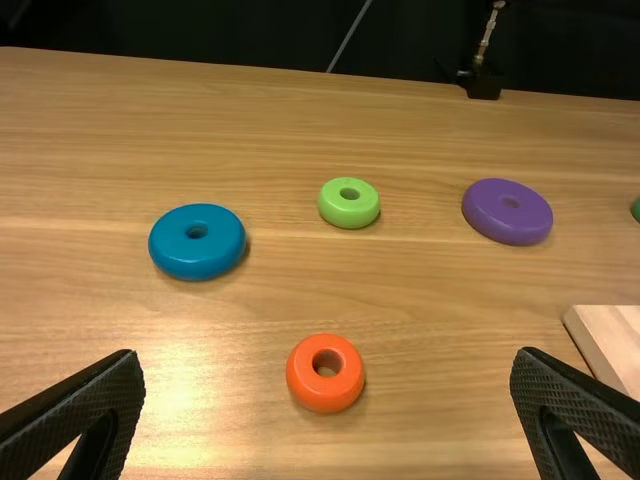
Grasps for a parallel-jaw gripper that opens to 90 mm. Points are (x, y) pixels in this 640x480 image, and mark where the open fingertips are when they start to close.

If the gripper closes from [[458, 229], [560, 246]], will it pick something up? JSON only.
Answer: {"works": false, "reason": "slips"}

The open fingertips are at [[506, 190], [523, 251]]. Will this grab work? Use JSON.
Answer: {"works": true}

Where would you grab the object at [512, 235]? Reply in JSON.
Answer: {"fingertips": [[456, 195], [554, 238]]}

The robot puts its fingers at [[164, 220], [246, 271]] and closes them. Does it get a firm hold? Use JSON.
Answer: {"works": true}

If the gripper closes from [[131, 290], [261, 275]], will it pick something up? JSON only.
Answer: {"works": false, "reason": "slips"}

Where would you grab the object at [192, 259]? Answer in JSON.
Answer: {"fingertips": [[134, 256], [259, 237]]}

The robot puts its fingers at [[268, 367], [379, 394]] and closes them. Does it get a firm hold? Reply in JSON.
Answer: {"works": true}

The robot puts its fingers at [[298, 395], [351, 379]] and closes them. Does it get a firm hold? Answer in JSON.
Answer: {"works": false, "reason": "too_narrow"}

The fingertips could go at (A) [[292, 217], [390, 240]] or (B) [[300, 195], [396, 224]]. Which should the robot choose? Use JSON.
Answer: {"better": "B", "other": "slips"}

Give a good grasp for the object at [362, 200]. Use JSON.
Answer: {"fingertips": [[305, 201], [390, 216]]}

